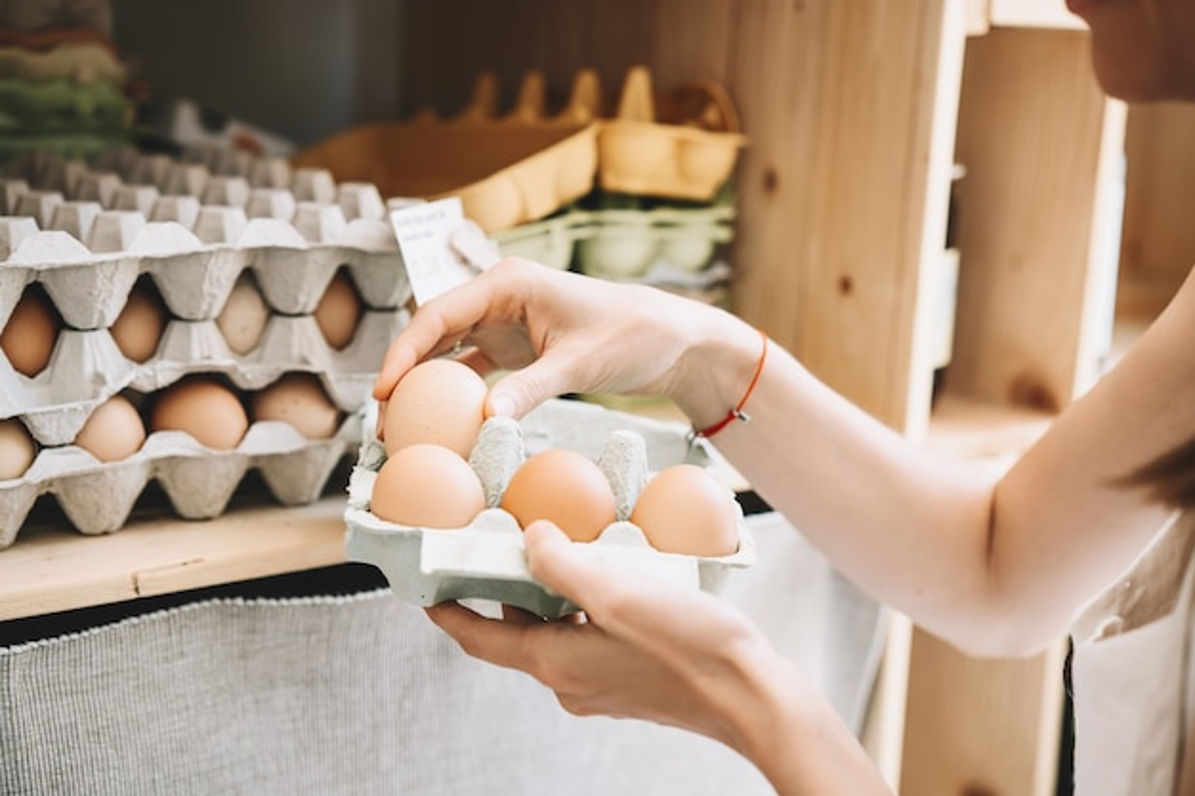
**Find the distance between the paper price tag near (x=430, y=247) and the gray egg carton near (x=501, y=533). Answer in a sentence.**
Between the paper price tag near (x=430, y=247) and the gray egg carton near (x=501, y=533), the distance is 205 mm.

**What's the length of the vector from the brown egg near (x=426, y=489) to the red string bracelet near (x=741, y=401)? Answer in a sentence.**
The red string bracelet near (x=741, y=401) lies at a distance from the brown egg near (x=426, y=489) of about 242 mm.

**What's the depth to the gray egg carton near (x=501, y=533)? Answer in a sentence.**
The distance between the lens and the gray egg carton near (x=501, y=533) is 702 mm.

